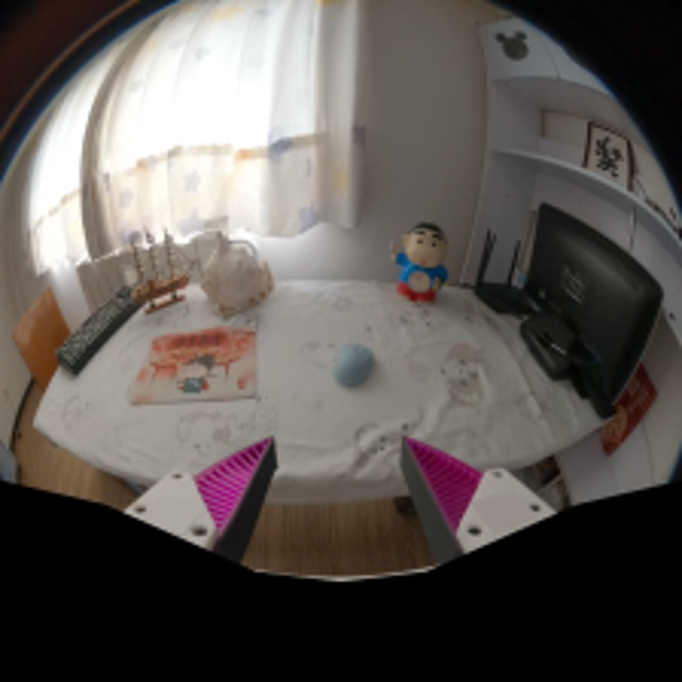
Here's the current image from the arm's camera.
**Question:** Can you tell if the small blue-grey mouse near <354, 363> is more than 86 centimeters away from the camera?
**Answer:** Nope.

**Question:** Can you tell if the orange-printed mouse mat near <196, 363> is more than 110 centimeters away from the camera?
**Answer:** Nope.

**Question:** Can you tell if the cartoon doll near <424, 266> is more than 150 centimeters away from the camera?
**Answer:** Nope.

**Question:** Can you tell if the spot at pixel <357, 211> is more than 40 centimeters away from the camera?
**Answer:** Yep.

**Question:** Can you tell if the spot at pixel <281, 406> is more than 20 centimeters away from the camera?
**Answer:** Yep.

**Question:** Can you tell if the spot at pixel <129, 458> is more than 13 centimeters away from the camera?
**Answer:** Yep.

